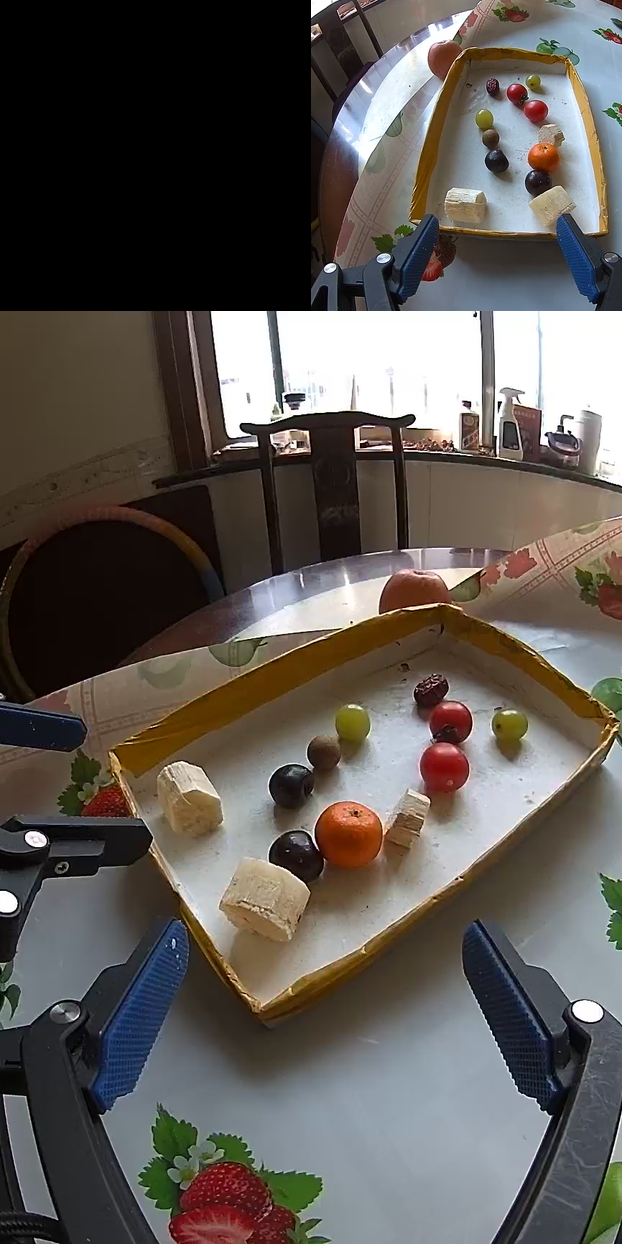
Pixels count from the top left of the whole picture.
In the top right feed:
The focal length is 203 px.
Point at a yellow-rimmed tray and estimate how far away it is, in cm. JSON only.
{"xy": [593, 132], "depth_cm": 21.7}
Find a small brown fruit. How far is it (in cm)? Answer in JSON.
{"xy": [490, 138], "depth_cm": 23.6}
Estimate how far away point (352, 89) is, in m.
0.747
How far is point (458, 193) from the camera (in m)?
0.187
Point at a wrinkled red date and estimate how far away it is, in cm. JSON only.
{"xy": [493, 86], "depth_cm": 29.0}
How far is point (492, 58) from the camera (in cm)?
31.8
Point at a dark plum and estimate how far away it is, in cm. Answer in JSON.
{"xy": [537, 182], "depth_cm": 20.0}
